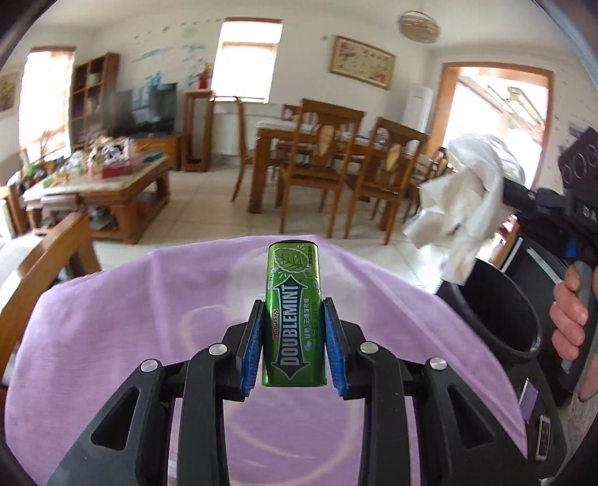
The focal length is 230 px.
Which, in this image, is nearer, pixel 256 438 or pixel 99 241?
pixel 256 438

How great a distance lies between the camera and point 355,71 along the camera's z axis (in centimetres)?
262.0

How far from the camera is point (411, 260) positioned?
1.847m

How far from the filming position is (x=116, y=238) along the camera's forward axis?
1333 millimetres

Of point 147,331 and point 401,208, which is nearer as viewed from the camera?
point 147,331

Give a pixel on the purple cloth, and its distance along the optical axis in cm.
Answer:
(112, 318), 18.1 cm

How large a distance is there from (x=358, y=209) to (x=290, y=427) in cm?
255.6

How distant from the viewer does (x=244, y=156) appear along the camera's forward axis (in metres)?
1.938

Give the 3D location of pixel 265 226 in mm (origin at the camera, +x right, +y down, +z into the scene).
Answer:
(-235, -202, 1893)

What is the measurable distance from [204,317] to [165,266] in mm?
90

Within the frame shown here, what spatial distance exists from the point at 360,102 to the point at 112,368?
3864 mm

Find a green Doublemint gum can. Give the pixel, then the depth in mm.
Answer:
(293, 314), 114 mm

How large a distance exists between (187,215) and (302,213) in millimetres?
1073

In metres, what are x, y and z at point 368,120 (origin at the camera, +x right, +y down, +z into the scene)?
(1.177, -2.057, 3.083)

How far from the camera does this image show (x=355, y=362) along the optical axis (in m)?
0.076

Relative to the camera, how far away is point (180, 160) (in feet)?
8.958

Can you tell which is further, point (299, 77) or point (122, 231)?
point (299, 77)

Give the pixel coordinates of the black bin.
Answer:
[501,310]

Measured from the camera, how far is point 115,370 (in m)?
0.142

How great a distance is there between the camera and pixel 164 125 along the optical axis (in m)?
2.527
